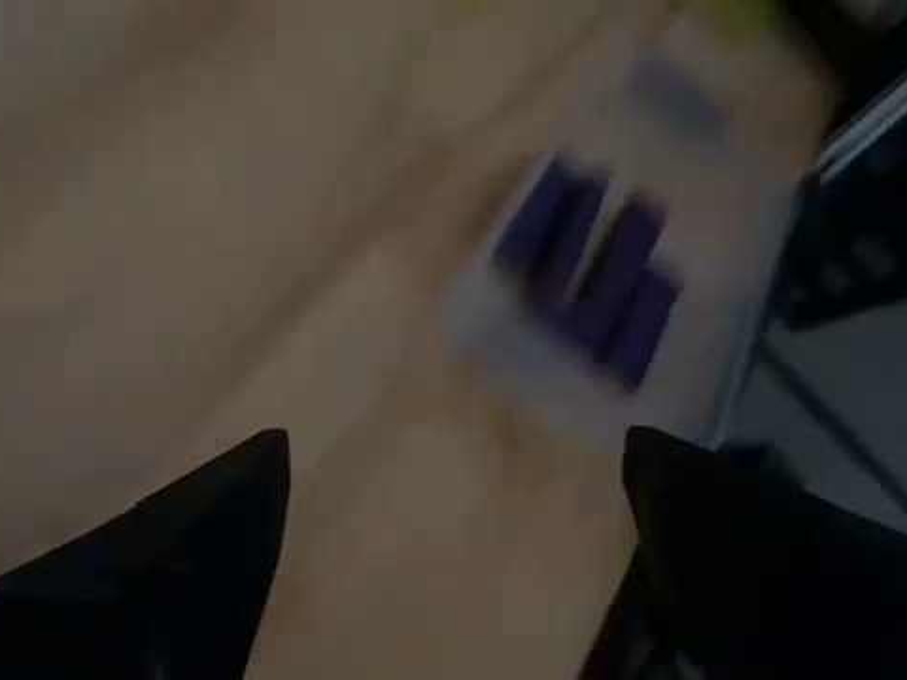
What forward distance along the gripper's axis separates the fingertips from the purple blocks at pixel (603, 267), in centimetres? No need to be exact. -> ~24 centimetres
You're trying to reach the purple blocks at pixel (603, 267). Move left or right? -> right
